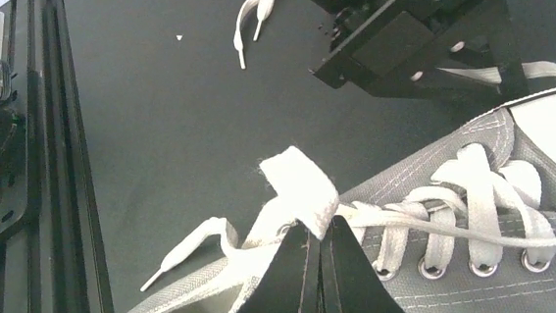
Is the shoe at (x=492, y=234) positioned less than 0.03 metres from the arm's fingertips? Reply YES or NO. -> NO
